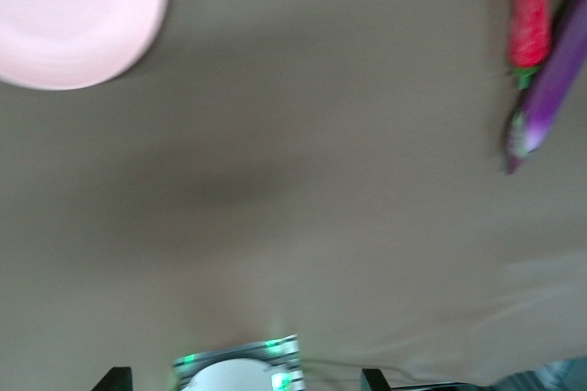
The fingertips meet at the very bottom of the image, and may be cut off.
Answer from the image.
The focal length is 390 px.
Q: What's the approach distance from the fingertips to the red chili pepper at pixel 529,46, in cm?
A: Roughly 22.2 centimeters.
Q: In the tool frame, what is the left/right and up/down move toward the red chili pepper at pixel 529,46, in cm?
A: Right: 25.6 centimeters and up: 22.0 centimeters.
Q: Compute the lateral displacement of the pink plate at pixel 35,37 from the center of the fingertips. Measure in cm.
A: Left: 18.3 centimeters.
